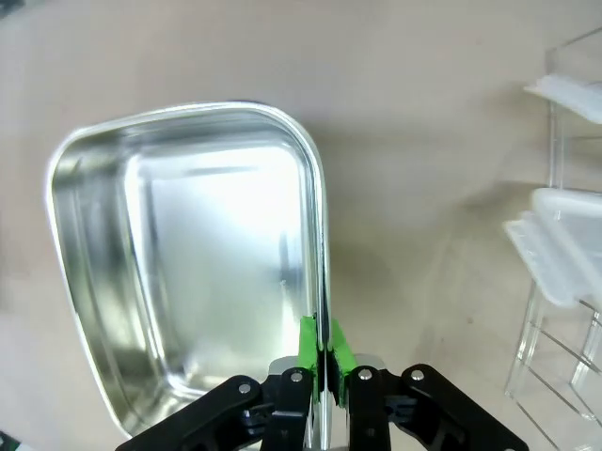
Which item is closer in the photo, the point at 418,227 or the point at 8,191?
the point at 418,227

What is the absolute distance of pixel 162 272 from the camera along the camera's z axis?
234 millimetres

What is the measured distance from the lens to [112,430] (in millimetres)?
298

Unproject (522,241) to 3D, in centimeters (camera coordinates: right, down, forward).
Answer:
(10.7, 0.3, 14.2)

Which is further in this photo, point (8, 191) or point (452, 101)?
point (8, 191)

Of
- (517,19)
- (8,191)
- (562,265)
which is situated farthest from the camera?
(8,191)

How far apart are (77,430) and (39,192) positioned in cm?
29.1

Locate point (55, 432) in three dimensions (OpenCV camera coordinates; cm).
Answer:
(-33.0, 26.6, 31.7)

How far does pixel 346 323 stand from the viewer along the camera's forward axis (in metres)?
0.246

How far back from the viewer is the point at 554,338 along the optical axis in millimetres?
232

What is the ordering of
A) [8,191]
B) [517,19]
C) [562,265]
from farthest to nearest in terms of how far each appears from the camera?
[8,191] > [517,19] > [562,265]

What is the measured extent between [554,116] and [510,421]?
0.915 ft

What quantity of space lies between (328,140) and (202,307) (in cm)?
14.9

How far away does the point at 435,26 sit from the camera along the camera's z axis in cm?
19.7

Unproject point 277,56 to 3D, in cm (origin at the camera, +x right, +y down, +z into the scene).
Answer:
(-1.7, -12.2, 21.2)

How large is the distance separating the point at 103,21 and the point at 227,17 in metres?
0.115

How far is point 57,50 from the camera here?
22.0cm

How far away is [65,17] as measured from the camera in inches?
8.39

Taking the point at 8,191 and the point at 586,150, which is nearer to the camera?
the point at 586,150

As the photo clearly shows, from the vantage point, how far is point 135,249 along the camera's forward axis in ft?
0.748

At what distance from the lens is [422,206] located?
22.4cm

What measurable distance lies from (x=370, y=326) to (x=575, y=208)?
0.637 feet

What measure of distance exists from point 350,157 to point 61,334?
322mm
